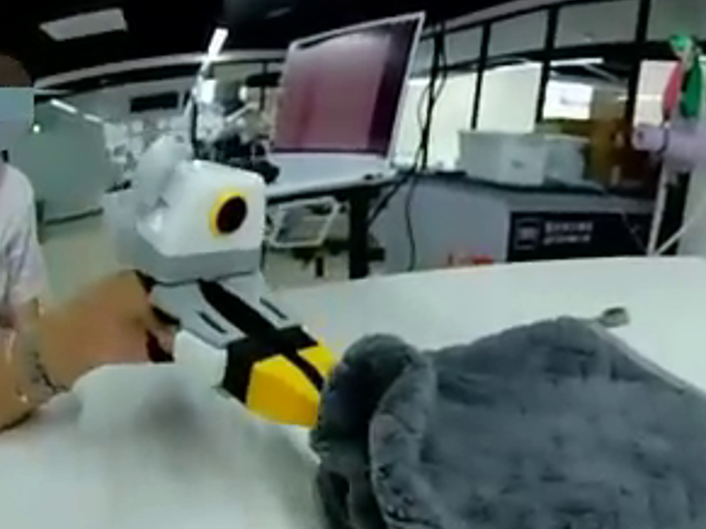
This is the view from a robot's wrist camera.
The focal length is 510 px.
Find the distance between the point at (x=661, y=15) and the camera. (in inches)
121.8 in
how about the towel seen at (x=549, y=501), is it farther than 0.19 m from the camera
no
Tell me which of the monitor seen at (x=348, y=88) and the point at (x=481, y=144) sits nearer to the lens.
the monitor seen at (x=348, y=88)
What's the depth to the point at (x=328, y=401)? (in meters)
0.213 m
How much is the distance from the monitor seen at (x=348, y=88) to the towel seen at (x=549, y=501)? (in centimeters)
76.4 cm
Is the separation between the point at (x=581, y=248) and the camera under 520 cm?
yes
